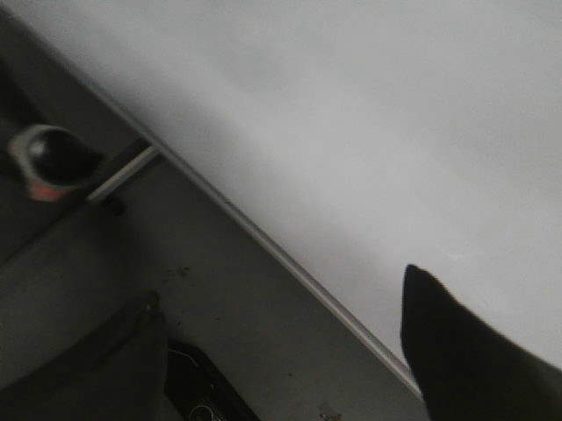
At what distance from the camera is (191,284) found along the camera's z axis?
119.3cm

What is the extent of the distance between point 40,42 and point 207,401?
726 mm

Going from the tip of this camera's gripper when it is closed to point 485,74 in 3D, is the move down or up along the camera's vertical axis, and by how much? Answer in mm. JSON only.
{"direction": "up", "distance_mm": 114}

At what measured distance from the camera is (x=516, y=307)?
323 mm

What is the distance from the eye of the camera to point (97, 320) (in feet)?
3.852

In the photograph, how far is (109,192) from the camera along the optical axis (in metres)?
1.290

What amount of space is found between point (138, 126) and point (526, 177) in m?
0.481

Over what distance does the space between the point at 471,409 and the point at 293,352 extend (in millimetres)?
1047

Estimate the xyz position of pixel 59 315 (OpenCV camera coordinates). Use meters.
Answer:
(-0.598, 0.314, 1.192)

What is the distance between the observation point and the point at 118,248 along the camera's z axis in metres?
1.266

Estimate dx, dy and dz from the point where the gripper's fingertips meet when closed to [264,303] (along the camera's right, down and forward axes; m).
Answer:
(-0.038, 0.238, 1.021)

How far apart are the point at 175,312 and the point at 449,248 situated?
95.1 centimetres

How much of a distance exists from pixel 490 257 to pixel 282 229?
21.2cm

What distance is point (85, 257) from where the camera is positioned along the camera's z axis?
1262 mm

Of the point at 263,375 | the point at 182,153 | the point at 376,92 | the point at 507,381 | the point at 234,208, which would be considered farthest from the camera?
the point at 263,375

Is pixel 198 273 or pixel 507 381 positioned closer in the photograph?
pixel 507 381

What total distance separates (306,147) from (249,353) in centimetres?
80.4

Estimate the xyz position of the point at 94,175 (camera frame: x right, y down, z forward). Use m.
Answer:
(-0.071, -0.009, 0.168)

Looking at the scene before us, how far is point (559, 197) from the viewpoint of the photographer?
0.280m

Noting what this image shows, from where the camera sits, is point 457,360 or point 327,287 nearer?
point 457,360

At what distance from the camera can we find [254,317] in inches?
44.20

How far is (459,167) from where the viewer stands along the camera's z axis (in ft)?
1.040

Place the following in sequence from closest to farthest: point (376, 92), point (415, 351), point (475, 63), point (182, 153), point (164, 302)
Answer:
point (415, 351) < point (475, 63) < point (376, 92) < point (182, 153) < point (164, 302)

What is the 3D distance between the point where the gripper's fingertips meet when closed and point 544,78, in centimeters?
24.1

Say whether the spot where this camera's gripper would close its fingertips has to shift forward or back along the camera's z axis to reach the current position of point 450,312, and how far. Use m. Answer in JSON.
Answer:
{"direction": "back", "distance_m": 0.024}

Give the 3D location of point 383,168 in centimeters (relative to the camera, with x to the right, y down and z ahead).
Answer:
(8.8, -2.6, 36.1)

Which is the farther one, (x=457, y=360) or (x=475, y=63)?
(x=475, y=63)
